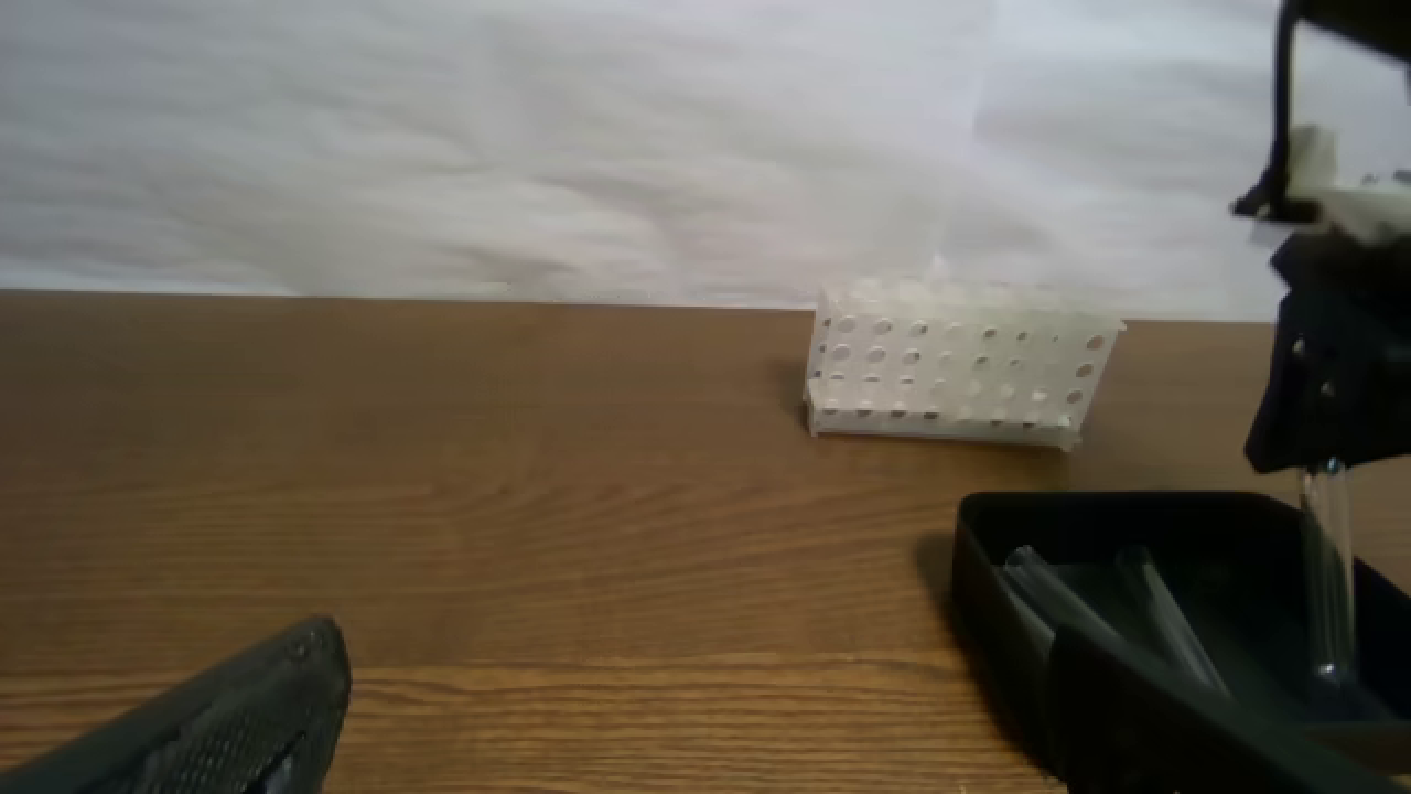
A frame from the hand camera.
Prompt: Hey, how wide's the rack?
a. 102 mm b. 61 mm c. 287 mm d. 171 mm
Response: a

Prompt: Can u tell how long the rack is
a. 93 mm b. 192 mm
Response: b

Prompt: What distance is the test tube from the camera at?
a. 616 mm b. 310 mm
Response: b

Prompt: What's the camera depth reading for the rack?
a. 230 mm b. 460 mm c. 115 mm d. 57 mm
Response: b

